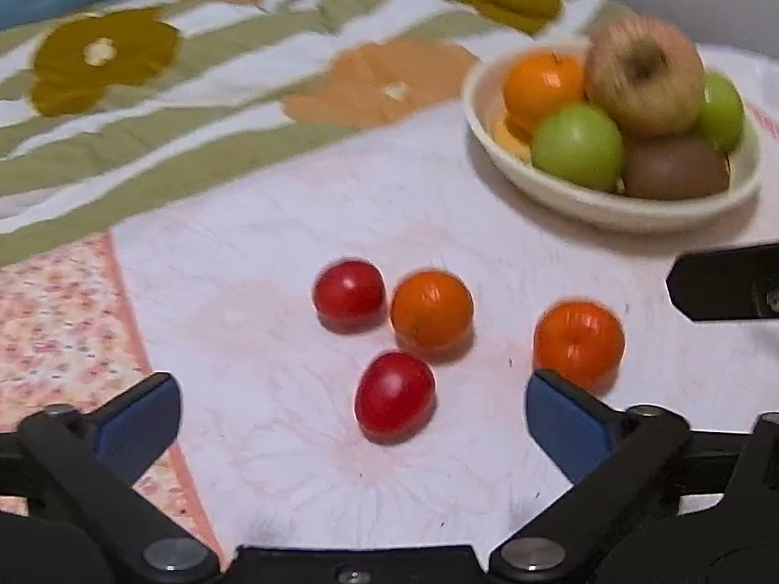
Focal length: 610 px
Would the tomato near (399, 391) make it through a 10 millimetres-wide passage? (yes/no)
no
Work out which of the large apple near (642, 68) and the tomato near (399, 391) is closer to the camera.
tomato
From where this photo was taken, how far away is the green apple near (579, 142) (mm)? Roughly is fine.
293
